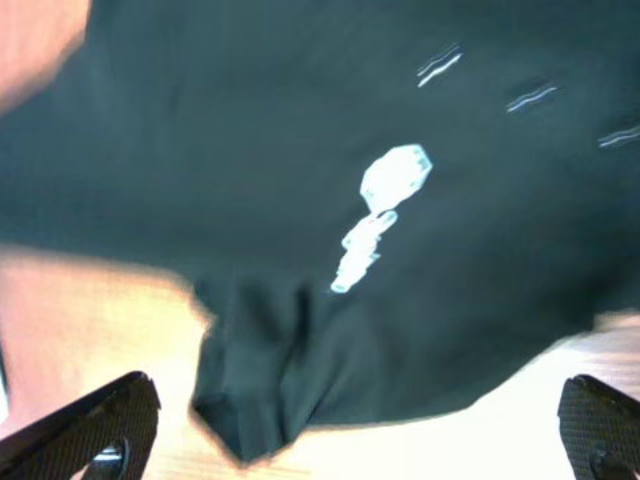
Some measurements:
The lateral correction needed for the white printed logo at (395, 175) is to the right.
Measured left/right from the fingertips, the black garment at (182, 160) sits 11.6cm left.
From where the picture was taken, the white printed logo is about 21.8cm away.
To bring the jaws onto the white printed logo vertically in the wrist view, the gripper should travel 0.9cm up.
The black garment lies ahead of the gripper tips, along the gripper axis, by 20.5cm.
